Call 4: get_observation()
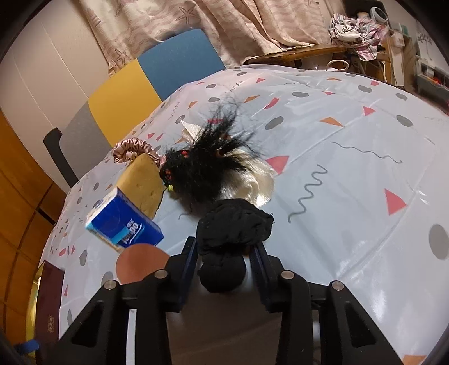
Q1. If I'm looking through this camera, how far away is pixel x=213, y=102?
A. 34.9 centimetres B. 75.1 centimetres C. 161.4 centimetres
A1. A

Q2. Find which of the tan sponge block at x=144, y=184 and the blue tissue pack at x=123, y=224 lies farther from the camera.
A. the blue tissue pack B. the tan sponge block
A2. B

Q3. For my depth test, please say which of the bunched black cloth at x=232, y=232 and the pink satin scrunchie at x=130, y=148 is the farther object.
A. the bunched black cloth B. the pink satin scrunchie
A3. B

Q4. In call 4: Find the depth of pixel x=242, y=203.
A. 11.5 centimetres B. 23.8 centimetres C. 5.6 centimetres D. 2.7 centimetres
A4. A

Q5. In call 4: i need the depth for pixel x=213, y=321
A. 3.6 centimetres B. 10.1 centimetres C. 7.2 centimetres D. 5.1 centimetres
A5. B

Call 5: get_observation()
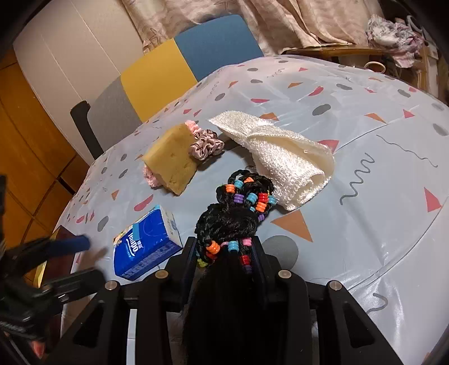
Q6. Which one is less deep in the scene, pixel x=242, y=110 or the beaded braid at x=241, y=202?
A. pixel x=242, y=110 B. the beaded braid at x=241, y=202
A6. B

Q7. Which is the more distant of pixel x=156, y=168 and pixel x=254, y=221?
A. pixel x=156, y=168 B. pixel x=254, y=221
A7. A

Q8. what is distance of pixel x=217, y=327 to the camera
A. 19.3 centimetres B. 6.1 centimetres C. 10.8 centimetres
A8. B

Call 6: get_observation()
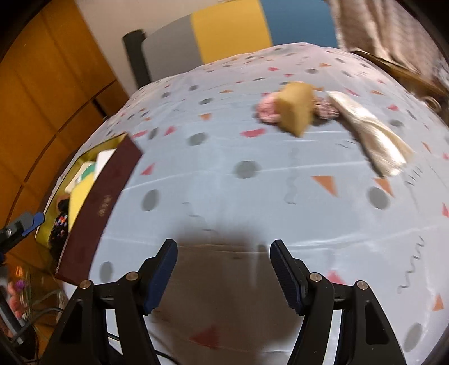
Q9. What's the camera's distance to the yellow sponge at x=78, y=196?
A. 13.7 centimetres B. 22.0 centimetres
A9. B

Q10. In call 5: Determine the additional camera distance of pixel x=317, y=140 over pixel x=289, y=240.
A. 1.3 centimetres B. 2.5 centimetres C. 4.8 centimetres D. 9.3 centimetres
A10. C

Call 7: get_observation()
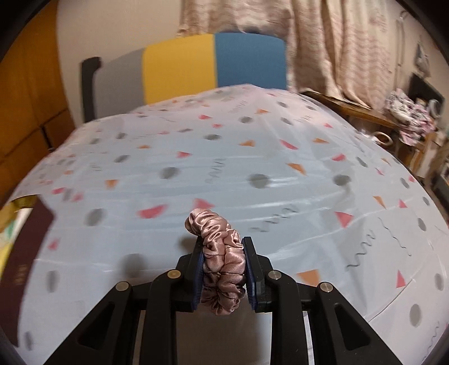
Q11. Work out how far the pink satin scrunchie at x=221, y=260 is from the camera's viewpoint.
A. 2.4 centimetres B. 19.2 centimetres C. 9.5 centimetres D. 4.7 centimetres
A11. C

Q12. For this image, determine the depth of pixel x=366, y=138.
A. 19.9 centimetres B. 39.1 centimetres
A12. B

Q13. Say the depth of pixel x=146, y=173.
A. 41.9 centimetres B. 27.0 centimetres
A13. B

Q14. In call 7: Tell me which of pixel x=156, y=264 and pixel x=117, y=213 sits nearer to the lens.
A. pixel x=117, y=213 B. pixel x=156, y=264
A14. B

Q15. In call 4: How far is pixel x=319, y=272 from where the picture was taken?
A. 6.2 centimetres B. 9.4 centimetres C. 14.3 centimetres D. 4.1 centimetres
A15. B

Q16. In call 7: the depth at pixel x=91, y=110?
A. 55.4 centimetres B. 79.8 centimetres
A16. B

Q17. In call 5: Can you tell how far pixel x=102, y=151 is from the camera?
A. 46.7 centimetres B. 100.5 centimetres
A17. B

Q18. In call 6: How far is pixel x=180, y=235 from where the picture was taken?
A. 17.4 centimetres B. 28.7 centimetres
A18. A

